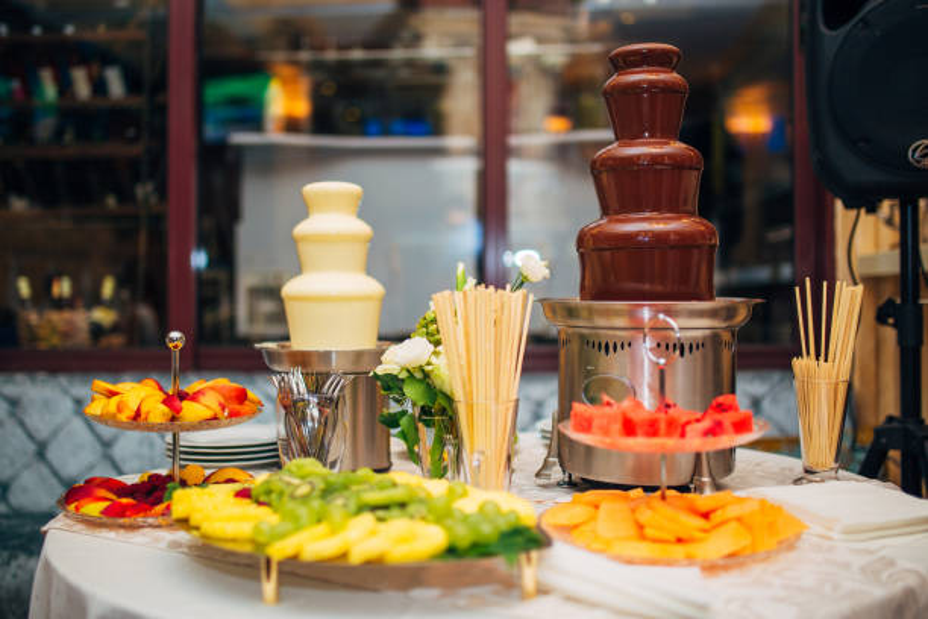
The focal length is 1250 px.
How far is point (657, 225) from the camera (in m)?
2.02
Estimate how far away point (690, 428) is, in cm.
168.6
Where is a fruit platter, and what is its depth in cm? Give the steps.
Location: (366, 525)
Opposite edges: (172, 513), (548, 540)
Size in pixels = sqrt((548 - 172)**2 + (540 - 513)**2) = 377 px
Physical size ~ 47.6 cm
Depth = focal length * physical size / size in pixels = 1250 * 47.6 / 377 = 157.8 cm
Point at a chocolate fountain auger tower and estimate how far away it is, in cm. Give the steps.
Location: (645, 279)
Opposite edges: (645, 483), (648, 43)
Size in pixels = sqrt((648 - 645)**2 + (483 - 43)**2) = 440 px
Physical size ~ 71.4 cm
Depth = focal length * physical size / size in pixels = 1250 * 71.4 / 440 = 202.8 cm
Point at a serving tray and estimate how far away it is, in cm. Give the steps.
Location: (391, 571)
Opposite edges: (176, 525), (537, 577)
Size in pixels = sqrt((537 - 176)**2 + (577 - 525)**2) = 365 px
Physical size ~ 47.0 cm
Depth = focal length * physical size / size in pixels = 1250 * 47.0 / 365 = 161.0 cm
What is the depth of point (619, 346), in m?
1.96
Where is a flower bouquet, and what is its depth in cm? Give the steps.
Location: (431, 384)
Opposite edges: (410, 458), (526, 254)
Size in pixels = sqrt((526 - 410)**2 + (458 - 254)**2) = 235 px
Physical size ~ 37.1 cm
Depth = focal length * physical size / size in pixels = 1250 * 37.1 / 235 = 197.3 cm
